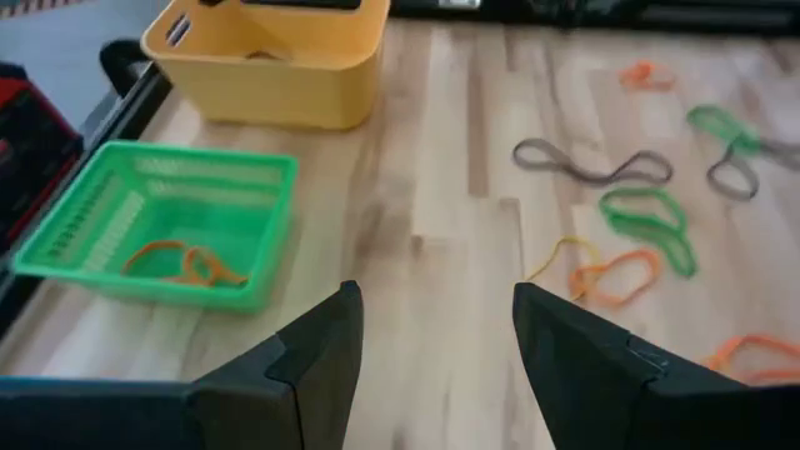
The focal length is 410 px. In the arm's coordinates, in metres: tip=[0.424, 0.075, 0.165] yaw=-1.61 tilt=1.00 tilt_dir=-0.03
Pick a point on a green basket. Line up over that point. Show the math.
Green basket: pixel (151, 225)
Spot straight below the gripper: (422, 430)
Error right in the image ≈ -0.215 m
Error up in the image ≈ 0.147 m
Image right, in the arm's axes = (cos(yaw), sin(yaw)) = (cos(-1.61), sin(-1.61)) = (-0.039, -0.999)
Image up, in the arm's axes = (-sin(yaw), cos(yaw)) = (0.999, -0.039)
Move = error right × image right + error up × image up = -0.215 × (-0.039, -0.999) + 0.147 × (0.999, -0.039) = (0.155, 0.209) m
Target = tip + move = (0.424, 0.075) + (0.155, 0.209) = (0.579, 0.284) m
Distance to move = √(0.155² + 0.209²) = 0.260 m
Lined up before the move (within 0.02 m)? 0.260 ≥ 0.02, so no
